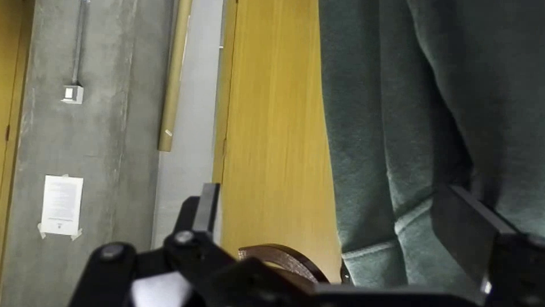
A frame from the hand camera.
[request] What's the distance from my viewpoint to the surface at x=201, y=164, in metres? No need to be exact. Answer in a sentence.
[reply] The estimated depth of the surface at x=201, y=164 from the camera is 2.5 meters.
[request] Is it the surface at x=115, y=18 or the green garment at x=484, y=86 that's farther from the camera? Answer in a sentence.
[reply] Between the surface at x=115, y=18 and the green garment at x=484, y=86, the greater distance from the camera belongs to the surface at x=115, y=18.
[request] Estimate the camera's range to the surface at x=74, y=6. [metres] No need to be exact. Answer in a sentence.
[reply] From the look of it, the surface at x=74, y=6 is 2.1 meters from the camera.
